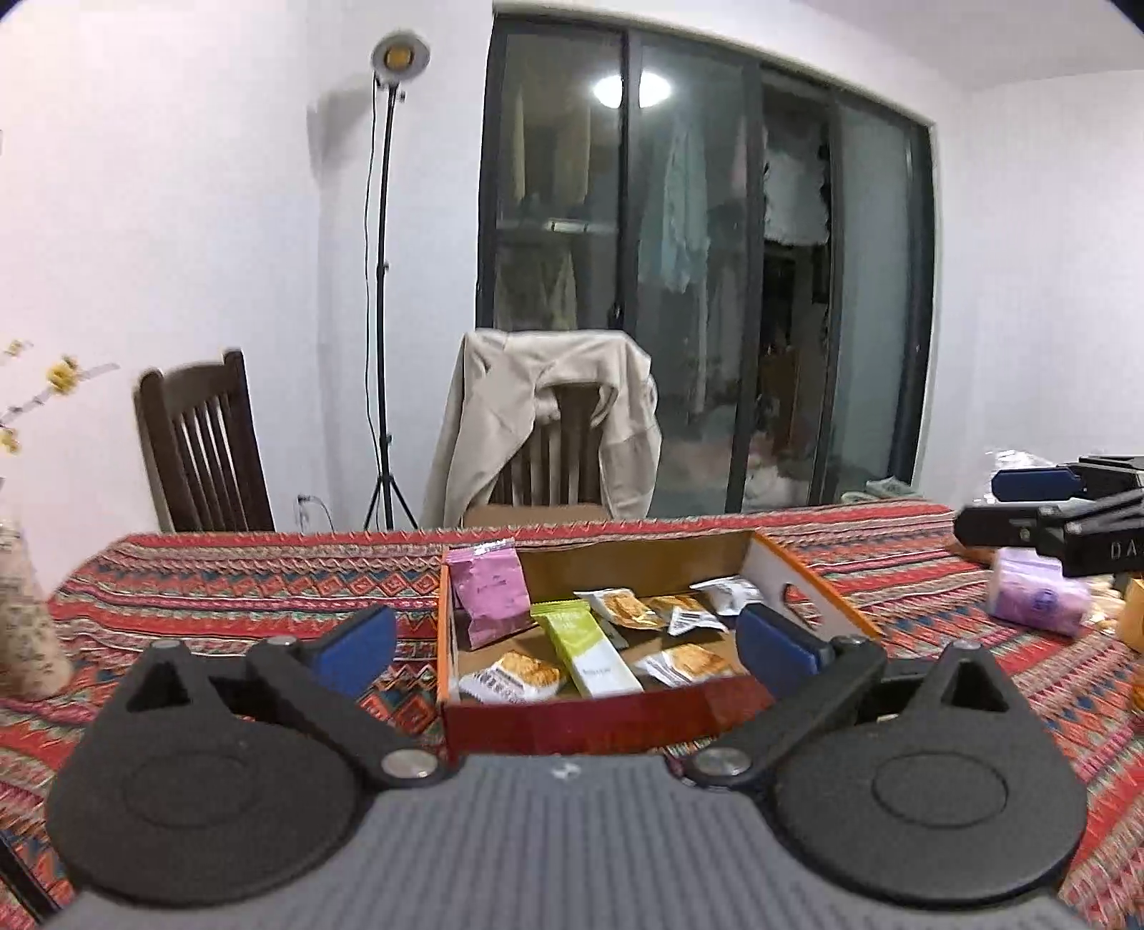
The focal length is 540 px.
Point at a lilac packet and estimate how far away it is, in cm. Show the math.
Location: (486, 573)
Edge pixels: (478, 545), (503, 637)
Size in pixels = √((503 - 478)² + (637 - 545)²) = 95 px
Physical size ≈ 8.6 cm
Distance from the camera = focal length · physical size / size in pixels = 540 · 8.6 / 95 = 48.9 cm
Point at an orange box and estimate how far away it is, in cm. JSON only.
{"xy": [565, 725], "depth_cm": 30.5}
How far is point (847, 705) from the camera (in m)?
0.07
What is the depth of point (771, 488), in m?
2.72
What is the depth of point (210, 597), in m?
0.48
